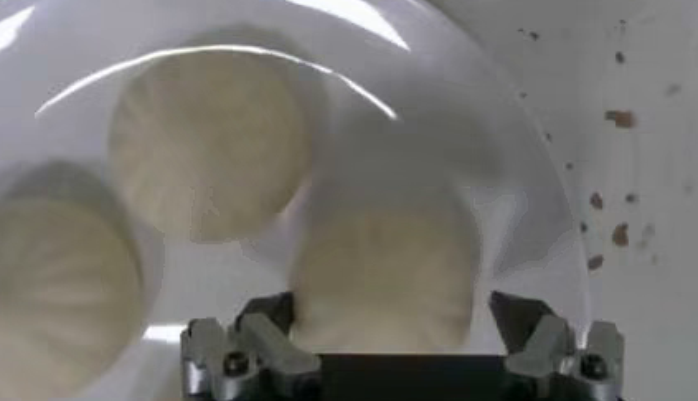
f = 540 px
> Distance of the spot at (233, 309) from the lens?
24.5cm.
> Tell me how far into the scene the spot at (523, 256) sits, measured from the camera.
24.7cm.
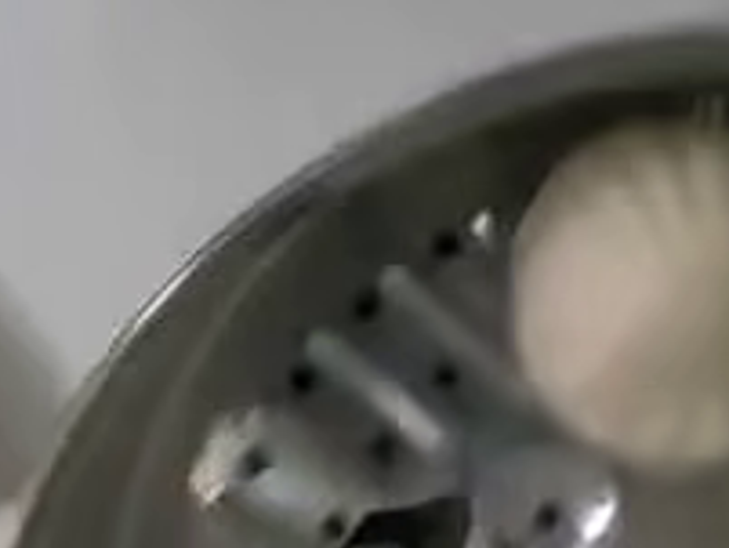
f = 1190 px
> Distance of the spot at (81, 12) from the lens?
43.9cm.
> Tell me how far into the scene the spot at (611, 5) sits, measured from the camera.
41.7cm.
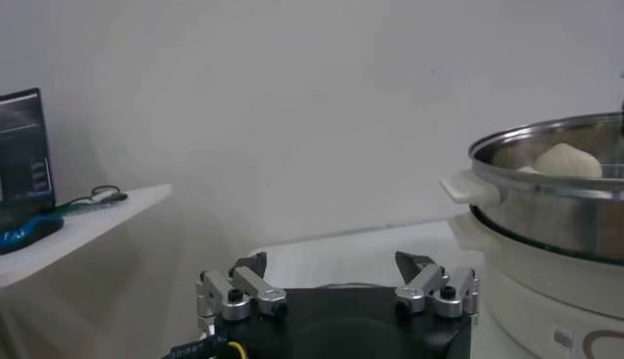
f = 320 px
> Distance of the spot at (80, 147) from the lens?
75.9cm.
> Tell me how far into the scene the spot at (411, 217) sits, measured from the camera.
72.9cm.
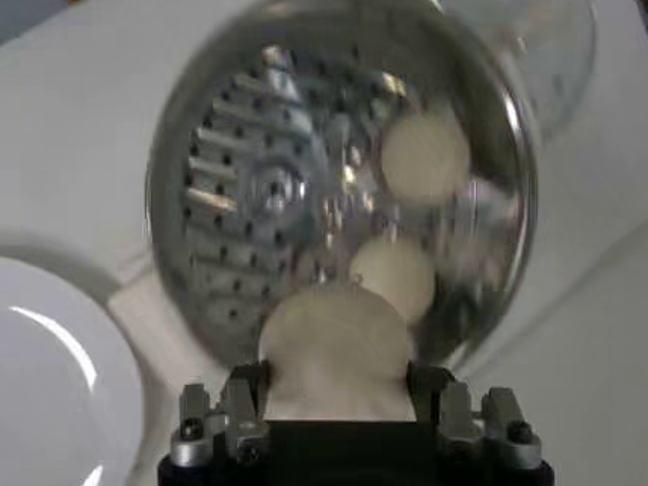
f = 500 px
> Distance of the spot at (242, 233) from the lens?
40.8cm.
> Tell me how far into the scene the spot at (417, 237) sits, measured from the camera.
42.8cm.
